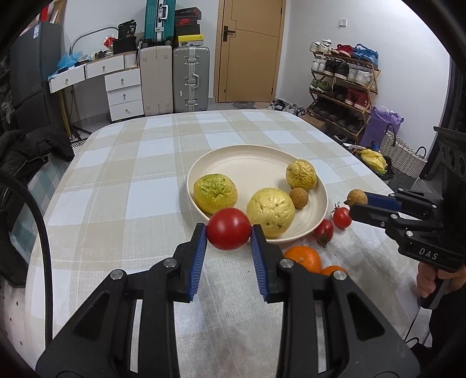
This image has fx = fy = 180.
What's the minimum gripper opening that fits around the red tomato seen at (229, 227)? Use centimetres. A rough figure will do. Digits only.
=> 3
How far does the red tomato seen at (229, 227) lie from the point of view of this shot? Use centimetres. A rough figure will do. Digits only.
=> 12
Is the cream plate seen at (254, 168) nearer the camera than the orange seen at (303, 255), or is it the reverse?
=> orange
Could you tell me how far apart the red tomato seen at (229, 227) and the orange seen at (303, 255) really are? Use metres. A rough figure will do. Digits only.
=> 0.10
